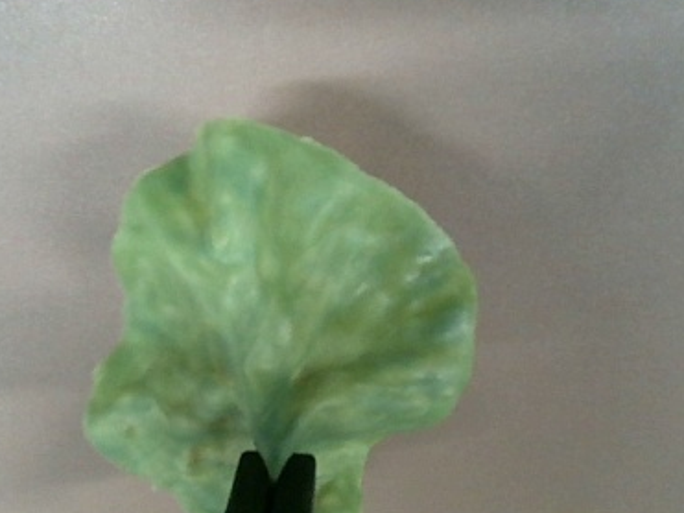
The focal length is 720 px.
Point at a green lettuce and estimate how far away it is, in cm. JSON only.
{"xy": [301, 301], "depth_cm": 15.0}
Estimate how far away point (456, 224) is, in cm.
22.1
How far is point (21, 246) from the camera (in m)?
0.215
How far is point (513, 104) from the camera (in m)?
0.207
